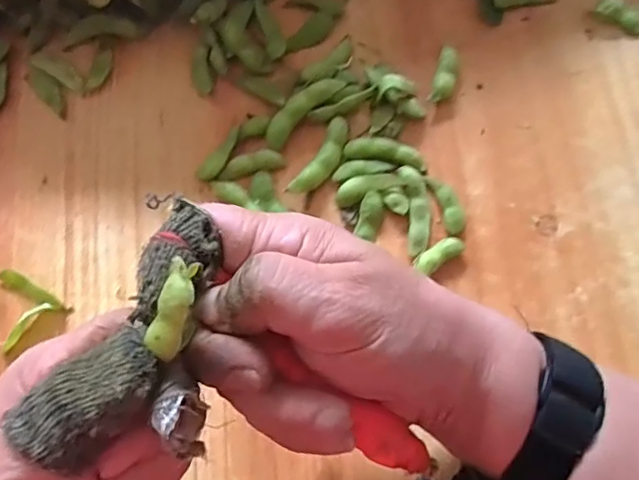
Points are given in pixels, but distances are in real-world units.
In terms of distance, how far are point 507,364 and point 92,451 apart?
0.480 feet

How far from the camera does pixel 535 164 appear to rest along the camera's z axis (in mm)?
308

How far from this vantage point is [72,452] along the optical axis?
170mm

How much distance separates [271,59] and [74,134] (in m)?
0.124

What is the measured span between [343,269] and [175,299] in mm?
56

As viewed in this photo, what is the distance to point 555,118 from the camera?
315mm

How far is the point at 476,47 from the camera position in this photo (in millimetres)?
323

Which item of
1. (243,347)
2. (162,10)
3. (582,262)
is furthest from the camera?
(162,10)

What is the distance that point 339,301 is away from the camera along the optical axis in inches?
6.88

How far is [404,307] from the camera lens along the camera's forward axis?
0.607 ft

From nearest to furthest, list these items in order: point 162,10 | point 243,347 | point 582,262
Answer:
point 243,347, point 582,262, point 162,10

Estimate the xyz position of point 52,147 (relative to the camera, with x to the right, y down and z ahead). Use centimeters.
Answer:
(-15.5, -5.4, 31.5)

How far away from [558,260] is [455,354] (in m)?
0.134

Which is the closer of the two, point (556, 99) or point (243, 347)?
point (243, 347)

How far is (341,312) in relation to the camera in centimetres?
17.4

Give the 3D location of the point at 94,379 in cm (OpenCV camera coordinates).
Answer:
(-7.0, 4.3, 17.0)

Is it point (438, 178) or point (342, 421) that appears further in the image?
point (438, 178)

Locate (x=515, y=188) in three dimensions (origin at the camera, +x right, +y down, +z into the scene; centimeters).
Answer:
(11.3, -3.0, 30.5)

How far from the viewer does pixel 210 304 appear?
185 mm

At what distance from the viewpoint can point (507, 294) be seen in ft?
0.951

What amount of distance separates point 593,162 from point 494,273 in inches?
3.60

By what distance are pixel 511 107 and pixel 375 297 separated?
7.63 inches
